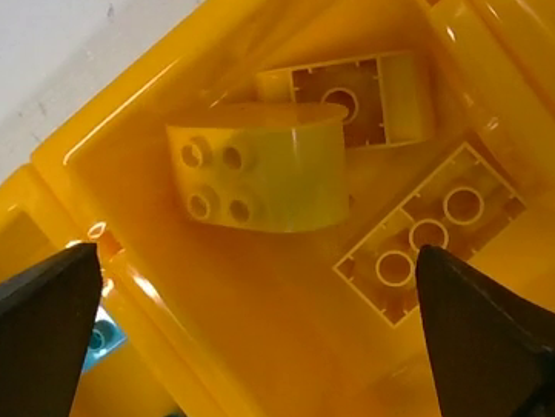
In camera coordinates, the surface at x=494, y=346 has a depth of 4 inches.
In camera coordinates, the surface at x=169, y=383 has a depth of 7 inches.
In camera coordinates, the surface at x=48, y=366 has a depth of 5 inches.
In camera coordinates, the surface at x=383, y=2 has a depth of 8 inches.
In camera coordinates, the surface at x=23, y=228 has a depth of 7 inches.
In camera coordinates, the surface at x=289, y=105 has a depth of 8 inches.
